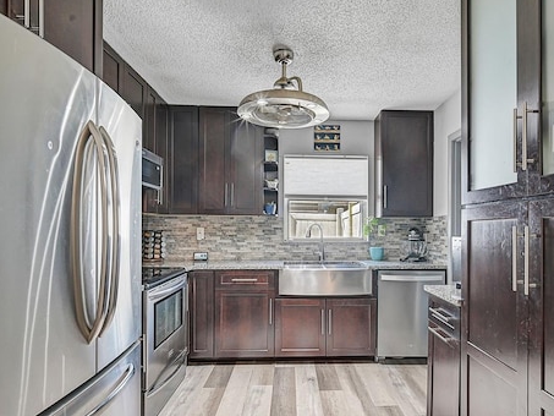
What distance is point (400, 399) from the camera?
2.62 meters

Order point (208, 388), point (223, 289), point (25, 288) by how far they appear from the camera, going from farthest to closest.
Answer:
point (223, 289) > point (208, 388) > point (25, 288)

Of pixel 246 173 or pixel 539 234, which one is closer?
pixel 539 234

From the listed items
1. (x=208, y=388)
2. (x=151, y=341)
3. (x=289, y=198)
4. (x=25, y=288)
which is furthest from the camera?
(x=289, y=198)

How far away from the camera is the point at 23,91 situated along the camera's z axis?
1.00m

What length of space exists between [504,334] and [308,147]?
3149mm

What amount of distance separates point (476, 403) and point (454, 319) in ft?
1.24

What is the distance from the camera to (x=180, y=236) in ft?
13.8

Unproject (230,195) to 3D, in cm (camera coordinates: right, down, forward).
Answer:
(-48, -13, 396)

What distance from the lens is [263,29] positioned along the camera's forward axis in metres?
2.38

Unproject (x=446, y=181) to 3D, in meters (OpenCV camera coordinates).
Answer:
(1.67, -0.25, 3.52)

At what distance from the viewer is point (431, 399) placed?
6.86ft

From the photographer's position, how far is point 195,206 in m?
3.96

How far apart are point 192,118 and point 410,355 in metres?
3.20

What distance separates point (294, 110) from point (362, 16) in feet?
2.18

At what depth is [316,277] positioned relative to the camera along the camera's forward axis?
3466mm

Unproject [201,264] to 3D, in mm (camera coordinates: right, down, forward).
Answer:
(-710, 547, 3575)

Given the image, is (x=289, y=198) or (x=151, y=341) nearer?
(x=151, y=341)

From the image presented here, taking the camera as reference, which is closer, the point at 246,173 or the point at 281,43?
the point at 281,43

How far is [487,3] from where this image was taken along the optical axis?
1566 millimetres

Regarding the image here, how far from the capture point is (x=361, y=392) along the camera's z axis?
276 centimetres

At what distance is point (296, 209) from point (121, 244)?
9.17 ft

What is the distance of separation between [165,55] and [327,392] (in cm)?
278
